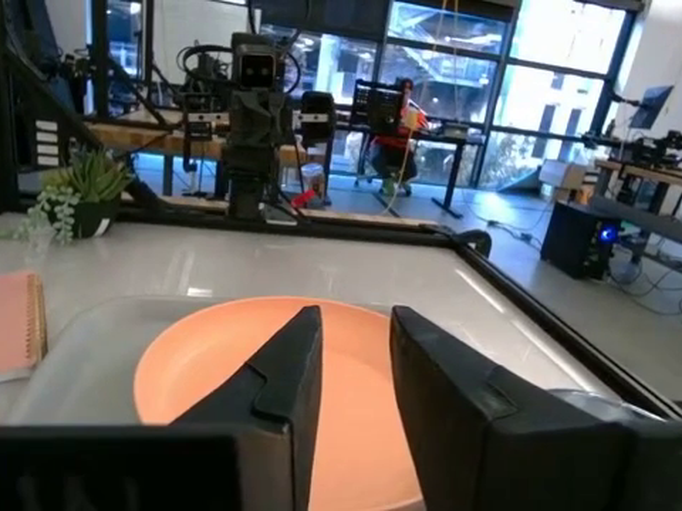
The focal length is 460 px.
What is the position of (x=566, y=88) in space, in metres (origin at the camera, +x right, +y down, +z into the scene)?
(2.563, -1.904, 5.324)

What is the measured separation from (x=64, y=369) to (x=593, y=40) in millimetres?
6185

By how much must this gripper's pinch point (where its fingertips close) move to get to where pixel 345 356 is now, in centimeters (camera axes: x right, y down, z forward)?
(-0.2, 8.4, 35.9)

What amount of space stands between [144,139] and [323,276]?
1316 mm

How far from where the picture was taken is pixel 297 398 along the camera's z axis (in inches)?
2.59

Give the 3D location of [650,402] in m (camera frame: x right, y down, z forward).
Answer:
(0.302, 0.144, 0.458)

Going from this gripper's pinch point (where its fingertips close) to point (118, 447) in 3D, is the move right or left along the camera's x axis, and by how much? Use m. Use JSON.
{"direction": "left", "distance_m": 0.023}

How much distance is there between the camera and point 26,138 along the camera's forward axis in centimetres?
77.7

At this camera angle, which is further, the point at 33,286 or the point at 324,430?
the point at 33,286

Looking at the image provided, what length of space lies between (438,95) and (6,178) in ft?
16.485

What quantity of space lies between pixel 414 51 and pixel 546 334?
16.317 feet

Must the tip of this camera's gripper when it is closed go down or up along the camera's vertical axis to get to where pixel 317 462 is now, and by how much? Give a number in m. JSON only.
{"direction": "down", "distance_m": 0.130}

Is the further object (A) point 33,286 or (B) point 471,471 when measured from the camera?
(A) point 33,286

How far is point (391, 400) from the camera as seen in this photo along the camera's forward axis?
1.335 feet

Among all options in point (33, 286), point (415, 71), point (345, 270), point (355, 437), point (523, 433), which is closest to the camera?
point (523, 433)

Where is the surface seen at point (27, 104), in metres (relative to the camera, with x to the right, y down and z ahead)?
(-0.517, -0.250, 0.735)

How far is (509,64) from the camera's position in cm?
516.6

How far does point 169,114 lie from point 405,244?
5.113 ft

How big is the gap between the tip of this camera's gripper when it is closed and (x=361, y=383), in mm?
332

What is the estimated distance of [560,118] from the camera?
17.904 ft

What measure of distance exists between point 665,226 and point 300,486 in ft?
14.191

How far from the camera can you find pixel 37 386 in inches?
13.92

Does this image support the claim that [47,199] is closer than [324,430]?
No

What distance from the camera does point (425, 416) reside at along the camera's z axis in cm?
8.2

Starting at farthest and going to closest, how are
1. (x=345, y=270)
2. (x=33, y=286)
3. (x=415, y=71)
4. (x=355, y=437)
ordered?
(x=415, y=71)
(x=345, y=270)
(x=33, y=286)
(x=355, y=437)

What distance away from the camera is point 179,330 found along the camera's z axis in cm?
41.6

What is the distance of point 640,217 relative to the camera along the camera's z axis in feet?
12.327
